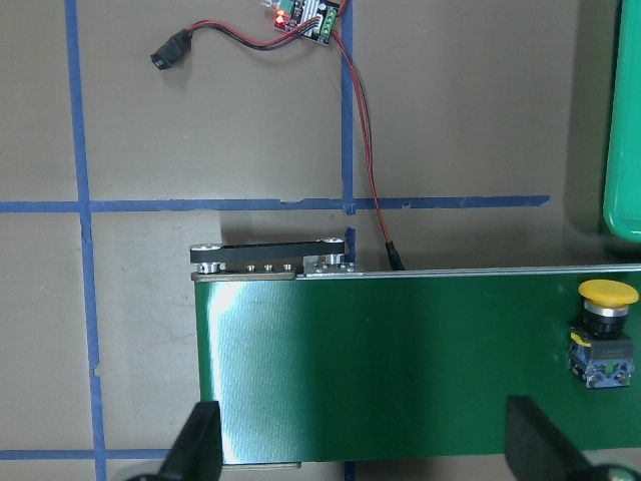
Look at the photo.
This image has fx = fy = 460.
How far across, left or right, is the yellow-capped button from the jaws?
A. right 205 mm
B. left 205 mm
A

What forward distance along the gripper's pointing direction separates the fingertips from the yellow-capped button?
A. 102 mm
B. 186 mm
B

